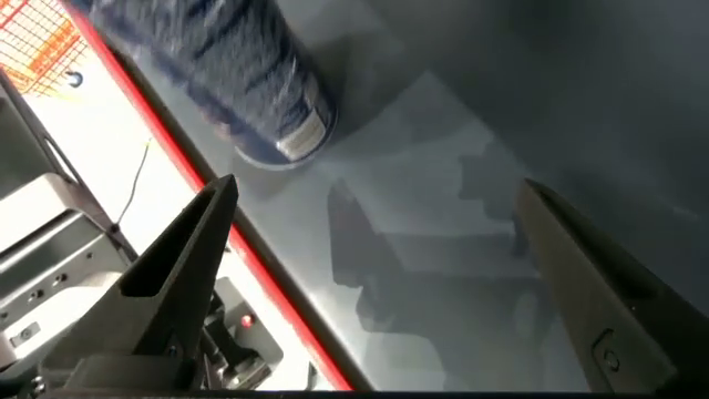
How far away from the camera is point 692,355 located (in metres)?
0.064

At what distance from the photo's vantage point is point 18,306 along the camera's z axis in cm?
36.8

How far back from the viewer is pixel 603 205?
0.193 m

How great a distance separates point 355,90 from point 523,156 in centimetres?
11.0

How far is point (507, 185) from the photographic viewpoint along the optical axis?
207 mm

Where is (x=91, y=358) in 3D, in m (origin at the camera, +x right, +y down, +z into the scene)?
(-0.044, 0.027, 0.061)

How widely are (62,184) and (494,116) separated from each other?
1.421 feet

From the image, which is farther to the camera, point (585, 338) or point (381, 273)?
point (381, 273)

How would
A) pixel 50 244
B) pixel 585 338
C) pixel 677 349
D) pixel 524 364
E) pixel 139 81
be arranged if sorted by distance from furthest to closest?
pixel 50 244, pixel 139 81, pixel 524 364, pixel 585 338, pixel 677 349

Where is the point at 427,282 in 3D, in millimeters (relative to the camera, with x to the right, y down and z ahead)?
(44, 48, 211)

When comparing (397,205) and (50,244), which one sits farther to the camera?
(50,244)

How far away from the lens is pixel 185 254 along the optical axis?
0.085 m

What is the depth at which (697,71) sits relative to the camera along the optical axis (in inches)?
7.82

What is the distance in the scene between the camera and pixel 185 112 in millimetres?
243

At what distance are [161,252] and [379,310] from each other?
148 millimetres

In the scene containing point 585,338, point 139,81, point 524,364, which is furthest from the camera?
point 139,81

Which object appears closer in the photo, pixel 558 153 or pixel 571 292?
pixel 571 292

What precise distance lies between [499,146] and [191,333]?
18.2cm

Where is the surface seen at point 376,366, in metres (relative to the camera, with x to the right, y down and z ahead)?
(0.014, 0.096, 0.207)

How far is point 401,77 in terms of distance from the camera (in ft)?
0.738

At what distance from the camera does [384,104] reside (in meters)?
0.229

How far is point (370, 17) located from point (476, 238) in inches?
6.10

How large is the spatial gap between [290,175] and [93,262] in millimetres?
297
